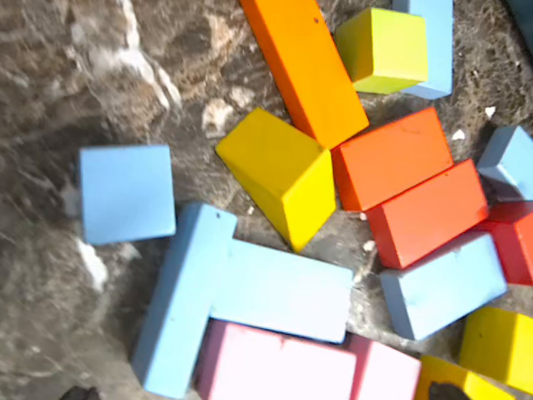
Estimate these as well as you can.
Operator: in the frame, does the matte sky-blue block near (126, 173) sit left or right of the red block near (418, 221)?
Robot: left
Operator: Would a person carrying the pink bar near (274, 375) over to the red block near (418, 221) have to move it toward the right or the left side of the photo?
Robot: right
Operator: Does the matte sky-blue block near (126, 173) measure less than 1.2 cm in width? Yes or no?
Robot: no
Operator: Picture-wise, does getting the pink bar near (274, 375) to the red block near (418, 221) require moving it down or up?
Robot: up
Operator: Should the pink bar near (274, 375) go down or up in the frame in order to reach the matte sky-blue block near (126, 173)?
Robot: up
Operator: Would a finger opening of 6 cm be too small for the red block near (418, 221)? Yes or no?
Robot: no
